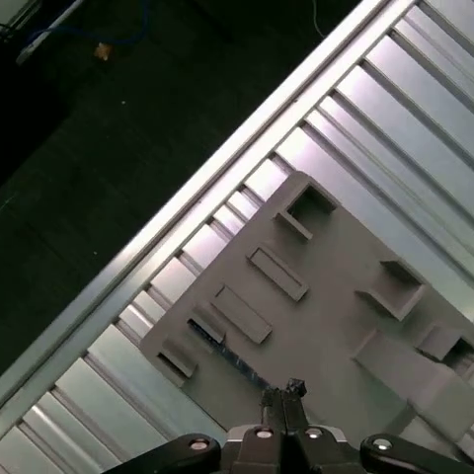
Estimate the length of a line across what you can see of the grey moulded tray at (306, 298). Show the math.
True size ≈ 21.6 cm
Opposite edges: (217, 257), (405, 426)
Apparent size = √((405 - 217)² + (426 - 257)²) = 253 px
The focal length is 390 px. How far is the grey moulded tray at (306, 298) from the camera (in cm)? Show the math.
Distance from the camera = focal length · true size / apparent size = 390 · 21.6 / 253 = 33.3 cm
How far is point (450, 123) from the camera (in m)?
0.351
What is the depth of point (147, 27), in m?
1.222
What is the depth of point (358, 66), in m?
0.353
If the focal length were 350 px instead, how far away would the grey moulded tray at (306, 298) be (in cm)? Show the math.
Distance from the camera = focal length · true size / apparent size = 350 · 21.6 / 253 = 29.9 cm
